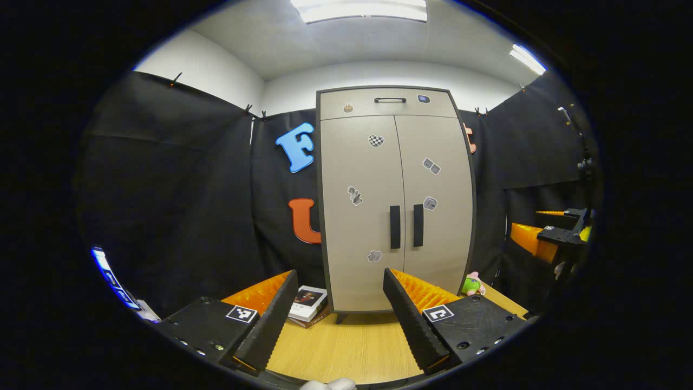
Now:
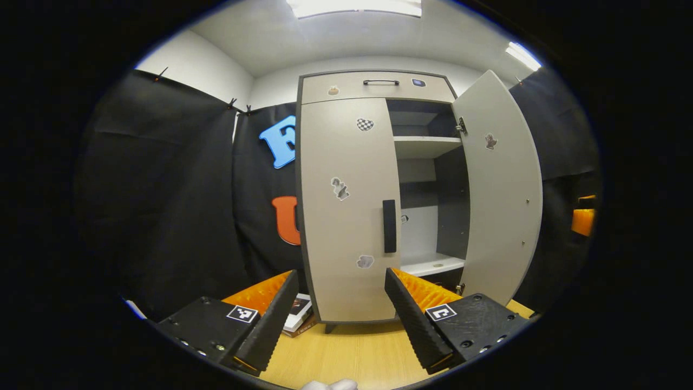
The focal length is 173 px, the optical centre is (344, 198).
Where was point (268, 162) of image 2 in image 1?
[285, 166]
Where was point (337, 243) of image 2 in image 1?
[351, 241]
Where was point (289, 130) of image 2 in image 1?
[304, 136]
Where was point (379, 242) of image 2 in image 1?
[387, 240]
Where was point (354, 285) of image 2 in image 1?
[365, 277]
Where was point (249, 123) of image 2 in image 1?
[265, 129]
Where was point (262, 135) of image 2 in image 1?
[278, 141]
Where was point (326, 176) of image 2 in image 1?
[343, 185]
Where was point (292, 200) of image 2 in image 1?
[307, 202]
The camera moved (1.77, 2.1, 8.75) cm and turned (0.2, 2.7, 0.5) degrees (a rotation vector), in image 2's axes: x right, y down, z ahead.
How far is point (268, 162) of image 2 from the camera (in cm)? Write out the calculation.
Match in image 1: (285, 166)
Lens distortion: too large to triangulate
Depth: about 91.5 cm
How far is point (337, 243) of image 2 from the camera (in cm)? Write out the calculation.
Match in image 1: (351, 241)
Lens distortion: too large to triangulate
Depth: about 42.5 cm
